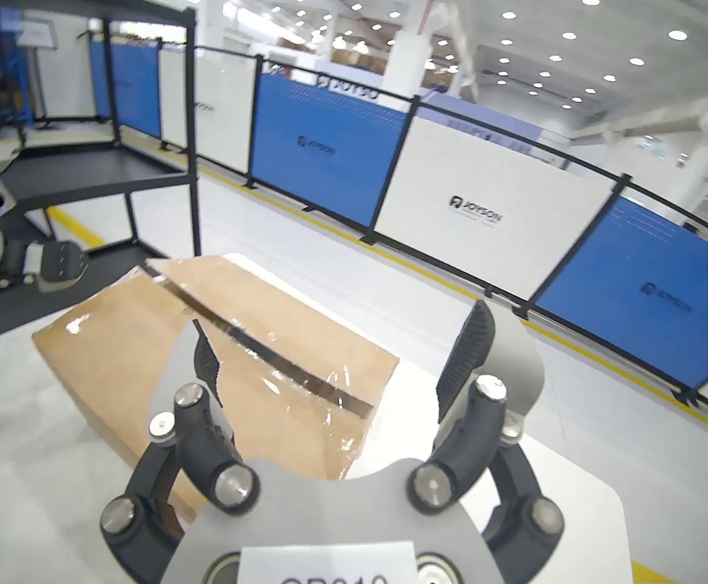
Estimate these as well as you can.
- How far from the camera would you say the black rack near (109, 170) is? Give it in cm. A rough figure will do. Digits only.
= 58
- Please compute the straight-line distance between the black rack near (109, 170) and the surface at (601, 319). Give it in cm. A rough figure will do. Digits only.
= 297
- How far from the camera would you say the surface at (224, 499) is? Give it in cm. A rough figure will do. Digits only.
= 5
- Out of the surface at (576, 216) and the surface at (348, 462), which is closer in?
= surface at (348, 462)
